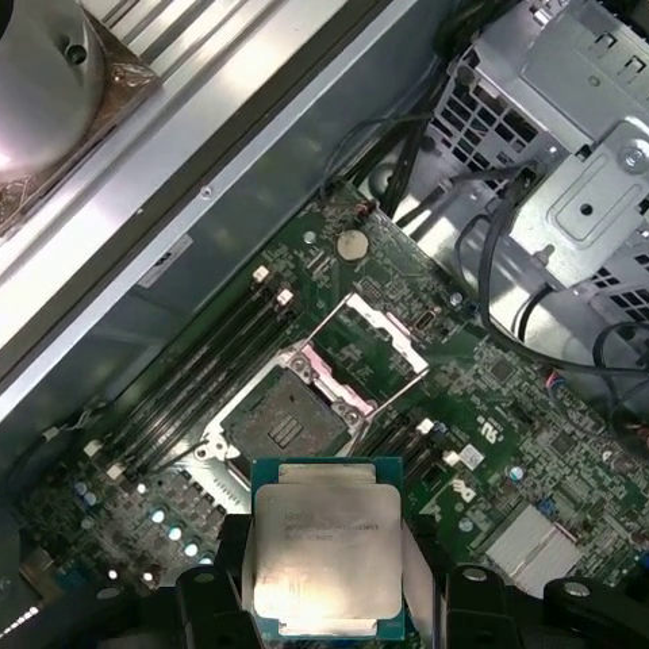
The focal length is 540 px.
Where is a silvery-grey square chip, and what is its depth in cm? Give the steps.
Pixel: (329, 541)
Endpoints: (327, 484), (327, 618)
Apparent size = 618 - 484 = 134 px
Actual size ≈ 3.7 cm
Distance = focal length * actual size / apparent size = 540 * 3.7 / 134 = 14.9 cm
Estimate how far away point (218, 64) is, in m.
0.381
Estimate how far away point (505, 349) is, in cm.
33.7
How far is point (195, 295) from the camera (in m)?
0.314
